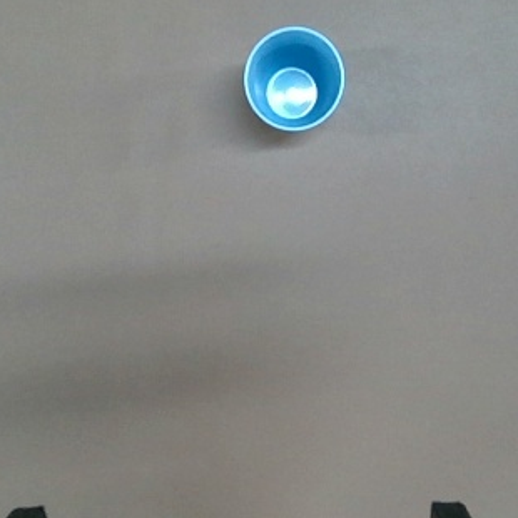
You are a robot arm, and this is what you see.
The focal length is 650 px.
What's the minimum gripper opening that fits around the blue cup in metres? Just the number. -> 0.086
